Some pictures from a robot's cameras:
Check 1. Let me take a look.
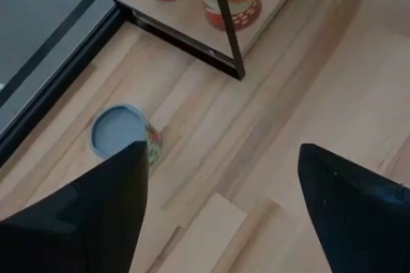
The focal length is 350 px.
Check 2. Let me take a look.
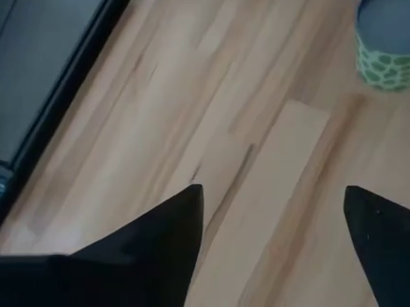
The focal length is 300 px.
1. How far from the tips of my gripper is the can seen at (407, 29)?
Approximately 169 mm.
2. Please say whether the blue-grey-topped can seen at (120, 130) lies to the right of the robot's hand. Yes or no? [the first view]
No.
